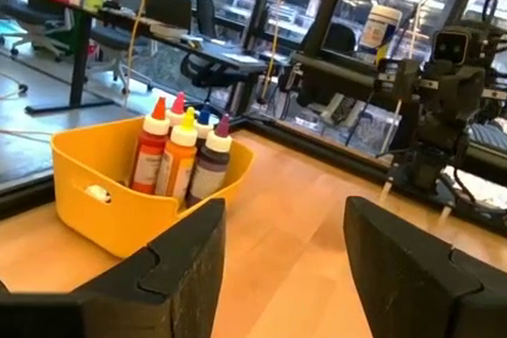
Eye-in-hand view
[request] Whether the purple-capped bottle at 216,150 is to the gripper's right. (Y/N)
[reply] N.
[request] If the end effector wanted to touch the yellow bin at 120,223, how should it shift along each of its own axes? Write numbers in words.
[reply] Left: one hundred twenty-four millimetres, then down: one hundred twenty-one millimetres, then forward: one hundred ninety-seven millimetres.
[request] How much does the wrist need to advance for the fingertips to be even with the purple-capped bottle at 216,150? Write numbers in words.
[reply] Three hundred thirteen millimetres.
